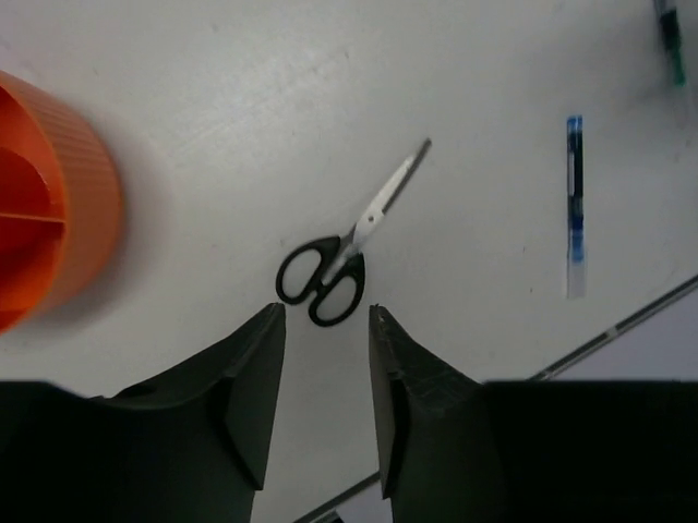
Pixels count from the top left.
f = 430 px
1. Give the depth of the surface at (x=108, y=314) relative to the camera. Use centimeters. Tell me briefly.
The camera is 30.6 cm from the surface at (x=108, y=314).
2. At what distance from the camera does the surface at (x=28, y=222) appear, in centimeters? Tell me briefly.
Roughly 25.1 cm from the viewpoint.
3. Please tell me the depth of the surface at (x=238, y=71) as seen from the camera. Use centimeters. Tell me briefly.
The depth is 28.8 cm.
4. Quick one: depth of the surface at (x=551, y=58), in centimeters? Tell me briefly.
Roughly 31.1 cm.
